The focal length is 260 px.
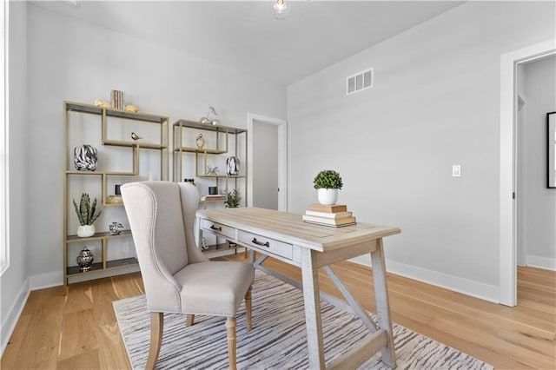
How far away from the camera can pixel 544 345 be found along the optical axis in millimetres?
1664

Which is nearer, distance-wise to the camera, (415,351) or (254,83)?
(415,351)

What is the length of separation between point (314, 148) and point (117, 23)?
2865mm

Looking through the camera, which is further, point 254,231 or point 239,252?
point 239,252

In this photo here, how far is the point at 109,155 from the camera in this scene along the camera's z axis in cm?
295

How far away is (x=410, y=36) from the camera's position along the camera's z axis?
2.94 m

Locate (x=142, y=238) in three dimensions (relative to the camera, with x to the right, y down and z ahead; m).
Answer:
(-0.68, 0.27, 1.33)

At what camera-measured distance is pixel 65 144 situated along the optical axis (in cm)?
252

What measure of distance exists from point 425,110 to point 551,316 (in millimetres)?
2031

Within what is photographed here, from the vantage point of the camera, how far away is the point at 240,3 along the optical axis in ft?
8.16

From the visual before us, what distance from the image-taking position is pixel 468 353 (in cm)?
159

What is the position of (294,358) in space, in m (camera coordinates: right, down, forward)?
(0.09, 1.01, 1.54)

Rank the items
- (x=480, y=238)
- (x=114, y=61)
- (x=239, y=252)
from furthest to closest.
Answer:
(x=239, y=252) → (x=114, y=61) → (x=480, y=238)

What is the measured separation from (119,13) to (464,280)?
14.1ft

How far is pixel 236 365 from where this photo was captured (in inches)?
56.6

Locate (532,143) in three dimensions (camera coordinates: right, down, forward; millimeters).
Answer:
(3198, -518, 3320)

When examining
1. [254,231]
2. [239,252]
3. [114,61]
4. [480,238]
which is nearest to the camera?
[254,231]

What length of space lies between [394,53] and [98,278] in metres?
4.15

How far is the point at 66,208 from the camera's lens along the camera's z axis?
8.27ft

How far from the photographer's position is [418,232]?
2.87 metres

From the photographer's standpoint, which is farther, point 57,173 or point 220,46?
point 220,46

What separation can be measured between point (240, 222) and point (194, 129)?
2374mm

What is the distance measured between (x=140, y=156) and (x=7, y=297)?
1746 mm
